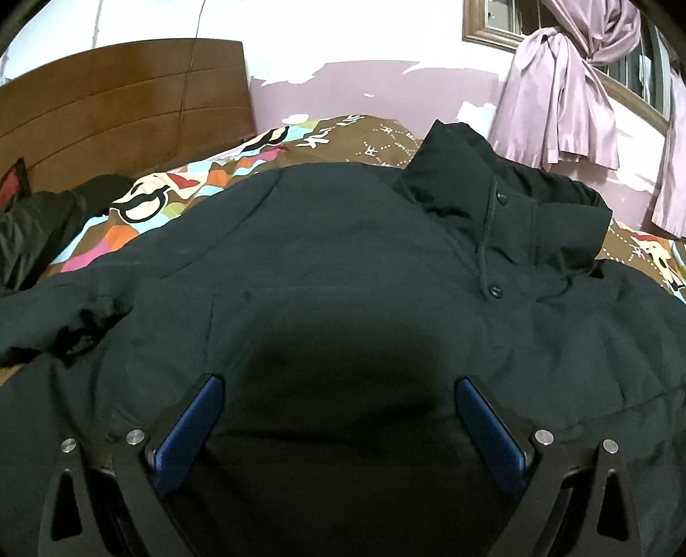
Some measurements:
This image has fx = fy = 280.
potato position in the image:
can't see any potato
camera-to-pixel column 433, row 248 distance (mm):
181
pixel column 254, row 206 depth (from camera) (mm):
198
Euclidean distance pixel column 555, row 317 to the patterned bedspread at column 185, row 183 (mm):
643
